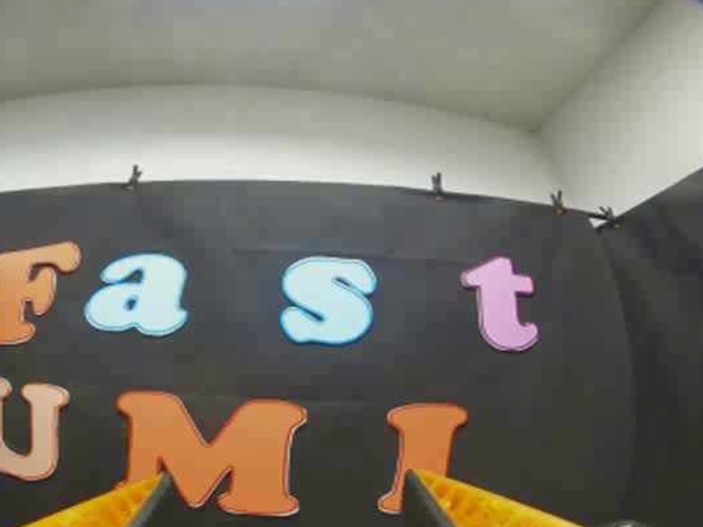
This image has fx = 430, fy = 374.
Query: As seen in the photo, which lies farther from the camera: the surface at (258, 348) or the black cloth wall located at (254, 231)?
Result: black cloth wall located at (254, 231)
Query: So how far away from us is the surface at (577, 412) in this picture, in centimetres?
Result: 101.5
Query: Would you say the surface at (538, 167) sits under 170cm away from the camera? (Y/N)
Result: N
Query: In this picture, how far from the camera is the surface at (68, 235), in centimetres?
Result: 104.9
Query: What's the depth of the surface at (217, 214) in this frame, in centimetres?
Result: 115.3
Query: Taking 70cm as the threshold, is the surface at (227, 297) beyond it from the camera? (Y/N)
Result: Y
